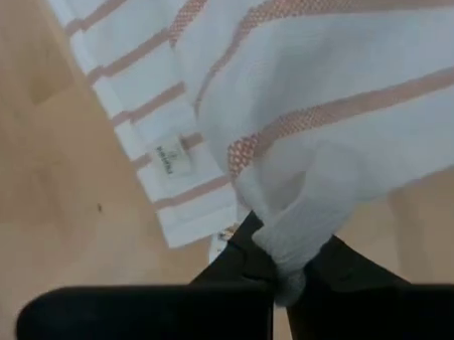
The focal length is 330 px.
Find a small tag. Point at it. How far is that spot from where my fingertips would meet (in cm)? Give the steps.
Where the fingertips would meet: at (275, 216), depth ≈ 10.9 cm
Small tag: at (168, 154), depth ≈ 22.9 cm
Forward = object depth − fingertip depth = 22.9 − 10.9 = 12.0 cm
Right of the fingertips ≈ -6.3 cm
Down from the fingertips ≈ -2.3 cm
Straight-line distance = √(forward² + right² + down²) = √(12.0² + (-6.3)² + (-2.3)²) = 13.7 cm
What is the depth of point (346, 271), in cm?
6.3
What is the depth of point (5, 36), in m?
0.242
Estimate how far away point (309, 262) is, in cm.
6.7
